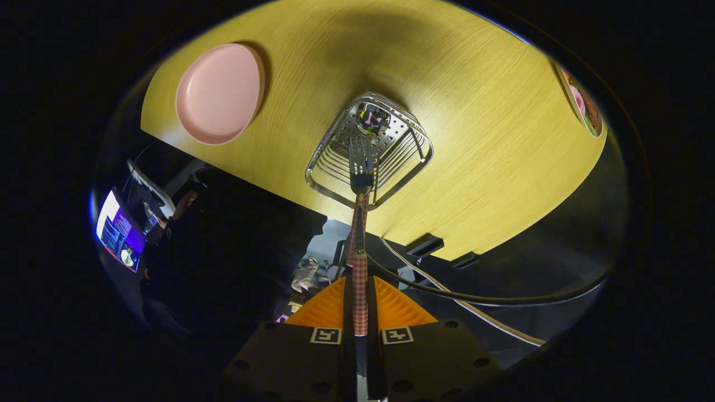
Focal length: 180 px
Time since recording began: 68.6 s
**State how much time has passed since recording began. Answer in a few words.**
68.6 seconds

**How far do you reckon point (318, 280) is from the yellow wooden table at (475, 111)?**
Straight line: 2222 millimetres.

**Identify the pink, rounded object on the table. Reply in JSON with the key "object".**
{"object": "dish"}

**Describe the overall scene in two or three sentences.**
A gripper with orange fingers holds a fork with a red checkered handle over a metal wire basket on a light wooden table. A pink dish sits to the left on the table, and part of another dish shows at the right edge. The surroundings are dark, with a lit screen on the left and cables below the table.

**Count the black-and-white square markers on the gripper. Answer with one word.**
Two

